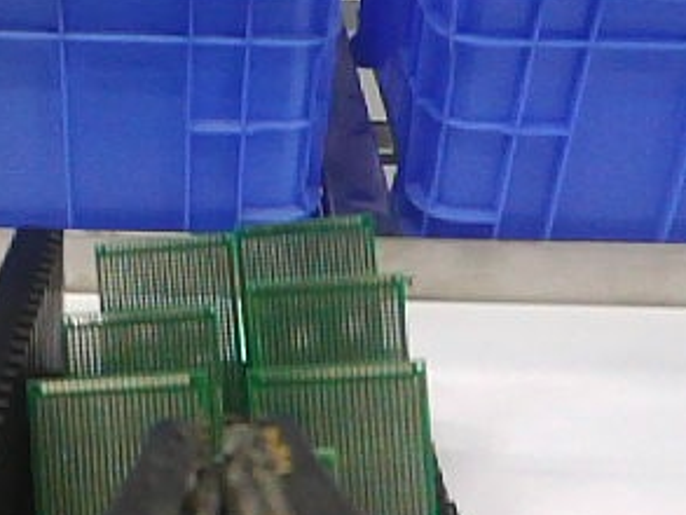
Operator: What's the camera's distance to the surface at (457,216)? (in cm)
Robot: 64.7 cm
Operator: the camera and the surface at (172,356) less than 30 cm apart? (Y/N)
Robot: N
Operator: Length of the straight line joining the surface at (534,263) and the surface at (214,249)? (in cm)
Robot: 23.2 cm
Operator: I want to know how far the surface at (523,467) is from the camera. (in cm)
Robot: 52.0 cm
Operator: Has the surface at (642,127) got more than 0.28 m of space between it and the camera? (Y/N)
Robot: Y
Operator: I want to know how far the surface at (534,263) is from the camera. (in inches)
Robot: 25.8 in
